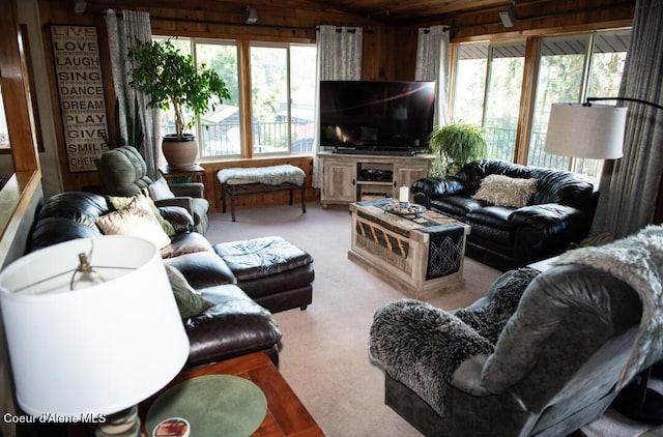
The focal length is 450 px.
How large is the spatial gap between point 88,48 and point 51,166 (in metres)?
1.37

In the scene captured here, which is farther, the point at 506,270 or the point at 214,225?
the point at 214,225

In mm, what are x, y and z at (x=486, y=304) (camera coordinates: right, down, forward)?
(849, 474, 2473)

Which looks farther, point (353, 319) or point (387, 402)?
point (353, 319)

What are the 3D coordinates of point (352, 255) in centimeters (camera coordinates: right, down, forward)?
(20, 35, 427)

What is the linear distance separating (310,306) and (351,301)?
0.33 metres

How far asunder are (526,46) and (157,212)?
4.14m

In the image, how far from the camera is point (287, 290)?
3.17 m

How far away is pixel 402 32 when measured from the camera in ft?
21.4

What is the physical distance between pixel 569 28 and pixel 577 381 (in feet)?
13.3

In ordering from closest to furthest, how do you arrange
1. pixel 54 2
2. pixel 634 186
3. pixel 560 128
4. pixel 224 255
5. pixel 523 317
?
pixel 523 317 < pixel 560 128 < pixel 224 255 < pixel 634 186 < pixel 54 2

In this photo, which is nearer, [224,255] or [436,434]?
[436,434]

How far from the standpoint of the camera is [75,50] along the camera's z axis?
4875 millimetres

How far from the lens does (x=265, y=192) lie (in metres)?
5.71

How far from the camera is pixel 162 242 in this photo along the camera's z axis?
3.12 meters

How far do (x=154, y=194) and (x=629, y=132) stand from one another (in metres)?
4.15

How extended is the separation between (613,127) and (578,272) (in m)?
1.48

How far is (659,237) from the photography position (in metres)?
1.46

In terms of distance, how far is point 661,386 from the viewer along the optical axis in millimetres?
2494

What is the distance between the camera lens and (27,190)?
8.86ft

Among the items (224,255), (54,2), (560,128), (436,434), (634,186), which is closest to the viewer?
(436,434)

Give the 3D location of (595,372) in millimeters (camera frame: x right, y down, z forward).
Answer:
(889, 519, 1521)

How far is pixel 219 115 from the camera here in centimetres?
592
